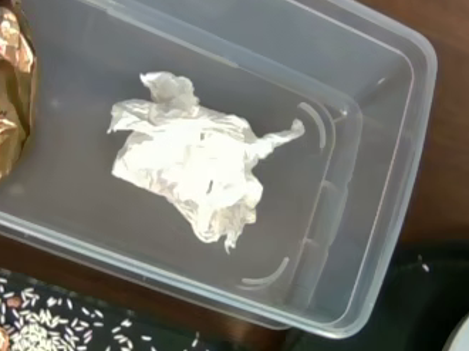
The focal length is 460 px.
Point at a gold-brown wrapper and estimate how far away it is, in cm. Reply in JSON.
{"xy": [0, 137], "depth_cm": 29.0}
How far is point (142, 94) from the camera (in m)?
0.344
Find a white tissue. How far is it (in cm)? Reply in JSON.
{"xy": [193, 149], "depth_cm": 29.8}
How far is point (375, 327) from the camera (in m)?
0.356
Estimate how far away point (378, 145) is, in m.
0.306
